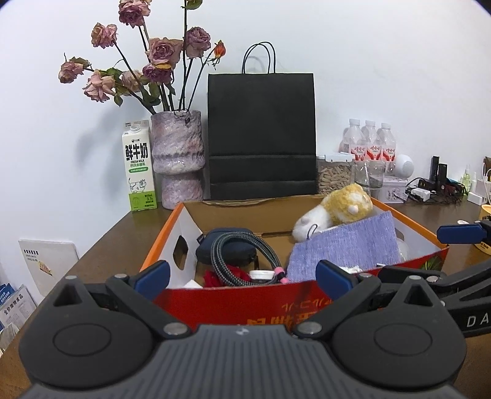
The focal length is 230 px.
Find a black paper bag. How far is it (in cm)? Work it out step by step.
Location: (262, 135)
Edges: (206, 137), (316, 133)
Apparent size = sqrt((316 - 206)^2 + (137 - 133)^2) = 110 px
True size ≈ 25.7 cm
Depth = focal length * true size / apparent size = 230 * 25.7 / 110 = 53.7 cm
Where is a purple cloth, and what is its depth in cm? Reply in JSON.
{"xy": [346, 245], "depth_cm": 26.4}
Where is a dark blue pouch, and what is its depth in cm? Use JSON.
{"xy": [203, 253], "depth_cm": 25.5}
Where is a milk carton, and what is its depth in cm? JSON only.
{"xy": [139, 167], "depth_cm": 53.7}
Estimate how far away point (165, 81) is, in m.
0.410
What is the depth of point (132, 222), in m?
0.490
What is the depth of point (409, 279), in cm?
7.8
